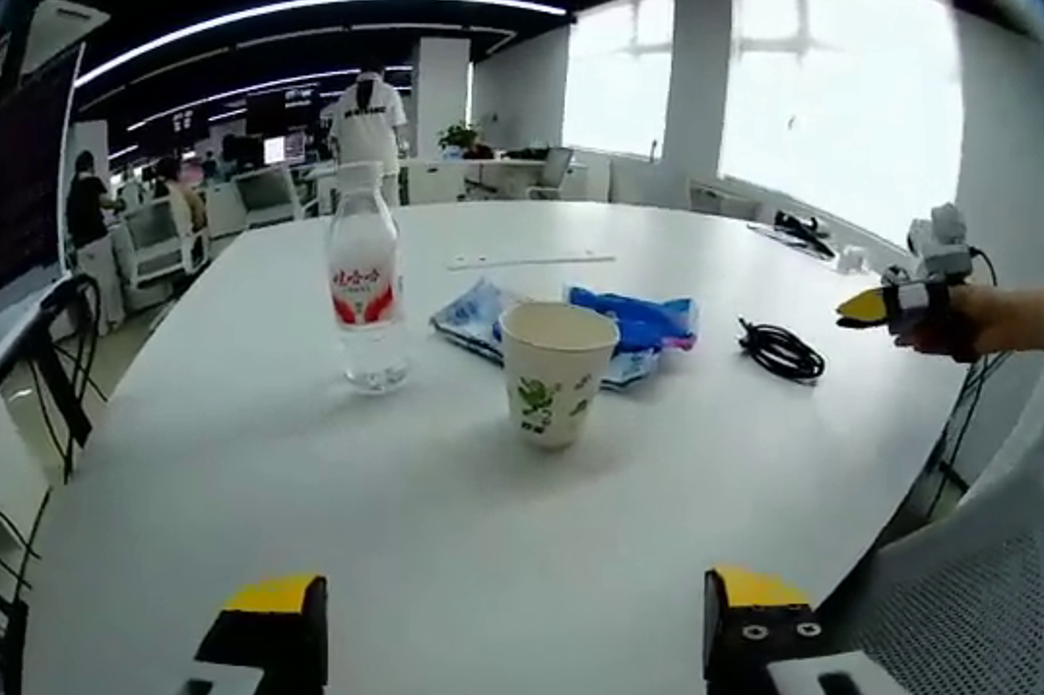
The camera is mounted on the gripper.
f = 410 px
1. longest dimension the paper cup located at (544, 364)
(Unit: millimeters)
About 96 mm
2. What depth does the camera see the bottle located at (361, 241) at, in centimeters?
About 24.4 cm
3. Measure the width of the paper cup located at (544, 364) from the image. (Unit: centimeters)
About 5.8 cm
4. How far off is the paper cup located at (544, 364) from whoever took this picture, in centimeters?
About 23.2 cm
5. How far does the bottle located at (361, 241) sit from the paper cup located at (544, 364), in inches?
About 5.7 in
